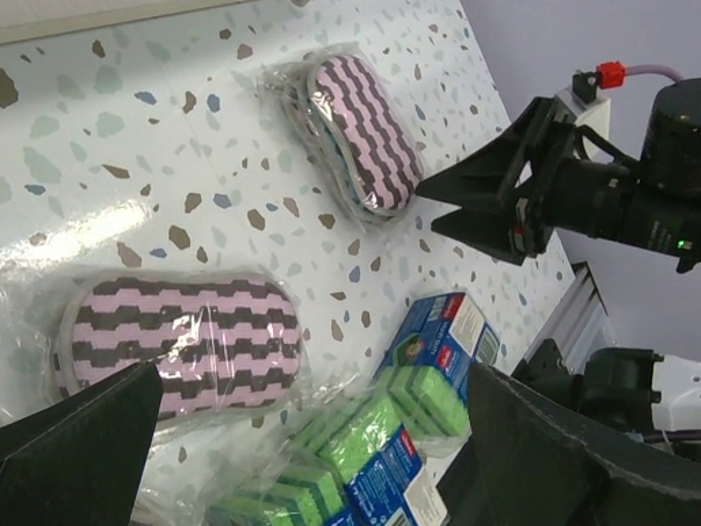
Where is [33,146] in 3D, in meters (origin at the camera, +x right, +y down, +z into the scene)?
(-0.197, -0.072, 0.325)

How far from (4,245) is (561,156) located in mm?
383

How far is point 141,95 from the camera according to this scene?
383mm

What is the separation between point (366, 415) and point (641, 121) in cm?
58.8

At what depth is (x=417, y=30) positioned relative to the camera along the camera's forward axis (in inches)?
25.82

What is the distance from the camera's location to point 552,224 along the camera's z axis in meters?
0.422

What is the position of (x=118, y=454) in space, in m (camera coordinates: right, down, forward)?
(-0.052, 0.043, 0.116)

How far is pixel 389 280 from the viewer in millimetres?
526

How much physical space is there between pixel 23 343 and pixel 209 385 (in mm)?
109

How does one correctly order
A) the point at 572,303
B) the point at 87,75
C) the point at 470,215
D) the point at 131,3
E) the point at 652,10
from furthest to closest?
1. the point at 572,303
2. the point at 652,10
3. the point at 470,215
4. the point at 87,75
5. the point at 131,3

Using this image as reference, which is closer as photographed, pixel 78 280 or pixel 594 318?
pixel 78 280

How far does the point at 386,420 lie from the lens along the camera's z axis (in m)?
0.393

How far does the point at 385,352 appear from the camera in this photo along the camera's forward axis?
19.71 inches

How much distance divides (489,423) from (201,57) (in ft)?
1.294

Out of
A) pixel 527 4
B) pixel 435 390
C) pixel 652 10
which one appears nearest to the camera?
pixel 435 390

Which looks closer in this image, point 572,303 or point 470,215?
point 470,215

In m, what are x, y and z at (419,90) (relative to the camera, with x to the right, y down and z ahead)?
(0.080, -0.202, 0.631)

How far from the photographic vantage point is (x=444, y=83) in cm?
67.4

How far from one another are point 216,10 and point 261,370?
306 mm

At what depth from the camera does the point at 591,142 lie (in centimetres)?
43.6

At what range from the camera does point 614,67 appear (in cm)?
44.0

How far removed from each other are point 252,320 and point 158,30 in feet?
0.779

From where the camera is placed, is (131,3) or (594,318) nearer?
(131,3)
